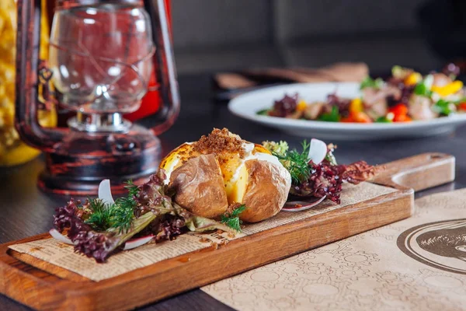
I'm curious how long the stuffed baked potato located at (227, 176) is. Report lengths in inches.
3.9
